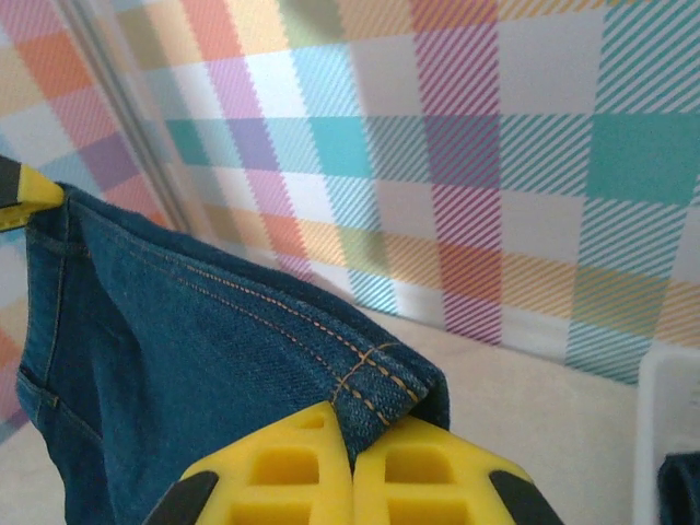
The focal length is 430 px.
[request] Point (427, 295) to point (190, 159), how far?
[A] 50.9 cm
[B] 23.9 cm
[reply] A
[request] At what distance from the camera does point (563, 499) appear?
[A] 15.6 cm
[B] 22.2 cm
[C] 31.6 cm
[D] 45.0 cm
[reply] D
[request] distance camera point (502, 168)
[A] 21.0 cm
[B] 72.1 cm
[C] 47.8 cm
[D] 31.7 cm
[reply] C
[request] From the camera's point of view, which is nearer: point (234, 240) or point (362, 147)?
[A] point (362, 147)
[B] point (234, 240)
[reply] A
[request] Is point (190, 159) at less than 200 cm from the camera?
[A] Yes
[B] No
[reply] A
